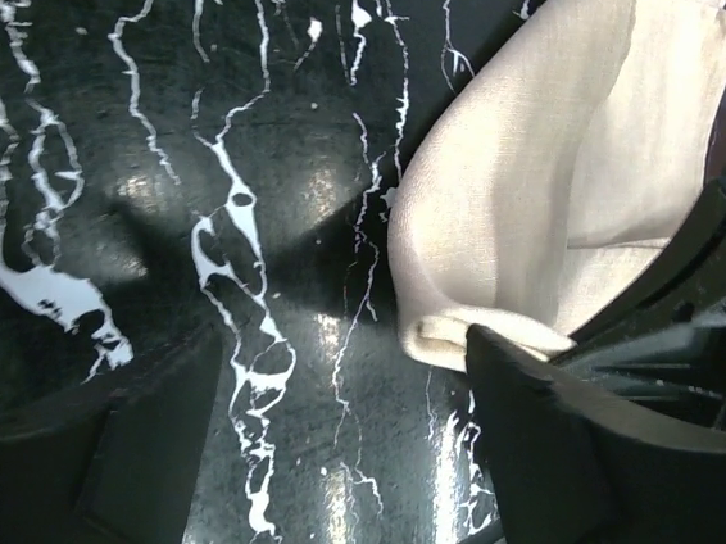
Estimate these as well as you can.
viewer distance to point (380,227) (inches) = 8.2
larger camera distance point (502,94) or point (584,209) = point (584,209)
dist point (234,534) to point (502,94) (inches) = 8.5
